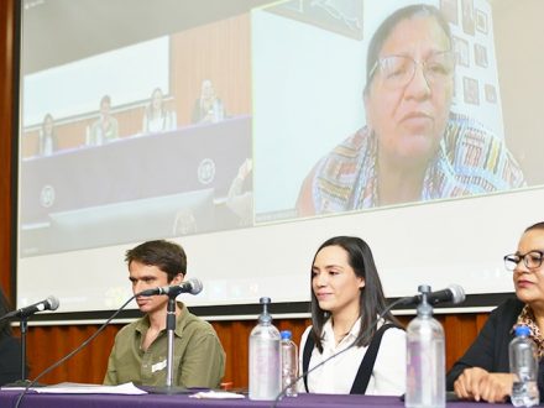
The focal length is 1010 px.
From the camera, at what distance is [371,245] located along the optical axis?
4322 millimetres

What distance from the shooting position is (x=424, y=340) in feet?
7.03

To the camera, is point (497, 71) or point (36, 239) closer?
point (497, 71)

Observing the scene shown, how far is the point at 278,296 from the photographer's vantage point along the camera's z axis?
4629mm

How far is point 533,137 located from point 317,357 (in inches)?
52.0

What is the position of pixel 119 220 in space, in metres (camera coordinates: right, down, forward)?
(-0.82, 0.09, 5.41)

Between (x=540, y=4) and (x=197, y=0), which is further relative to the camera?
(x=197, y=0)

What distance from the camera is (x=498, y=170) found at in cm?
396

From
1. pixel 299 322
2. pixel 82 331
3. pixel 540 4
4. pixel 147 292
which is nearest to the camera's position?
pixel 147 292

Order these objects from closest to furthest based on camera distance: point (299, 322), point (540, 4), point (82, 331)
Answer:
point (540, 4), point (299, 322), point (82, 331)

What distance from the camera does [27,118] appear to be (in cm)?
599

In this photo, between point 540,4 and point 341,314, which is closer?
point 341,314

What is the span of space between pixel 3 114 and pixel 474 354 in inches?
162

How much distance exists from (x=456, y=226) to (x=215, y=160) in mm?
1418

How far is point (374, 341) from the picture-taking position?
9.70 feet

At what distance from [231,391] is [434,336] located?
0.78m

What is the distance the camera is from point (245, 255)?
15.7 feet

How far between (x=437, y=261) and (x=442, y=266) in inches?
1.3

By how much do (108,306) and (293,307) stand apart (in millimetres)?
1271

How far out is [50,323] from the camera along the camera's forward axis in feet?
18.7

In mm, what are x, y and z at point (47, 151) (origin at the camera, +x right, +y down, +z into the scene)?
(-1307, -306, 5859)

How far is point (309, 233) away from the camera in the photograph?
455cm

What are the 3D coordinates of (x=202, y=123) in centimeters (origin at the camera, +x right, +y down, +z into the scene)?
(-35, -41, 506)
